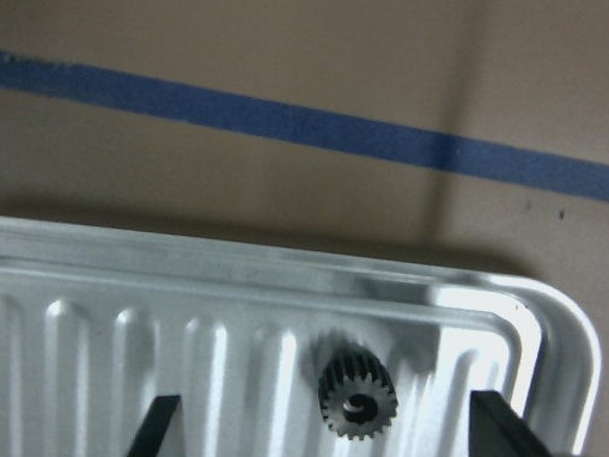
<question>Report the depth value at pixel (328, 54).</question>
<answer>Somewhere near 148 millimeters.</answer>
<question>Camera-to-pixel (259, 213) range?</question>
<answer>Roughly 159 millimeters.</answer>
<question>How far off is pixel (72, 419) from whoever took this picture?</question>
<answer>That's 170 millimeters.</answer>
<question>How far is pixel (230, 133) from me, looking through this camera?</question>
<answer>It's roughly 153 millimeters from the lens.</answer>
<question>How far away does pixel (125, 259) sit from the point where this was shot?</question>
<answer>Around 158 millimeters.</answer>
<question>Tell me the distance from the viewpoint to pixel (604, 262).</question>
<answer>164 millimeters.</answer>
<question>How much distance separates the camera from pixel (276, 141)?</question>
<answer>Close to 154 millimeters.</answer>
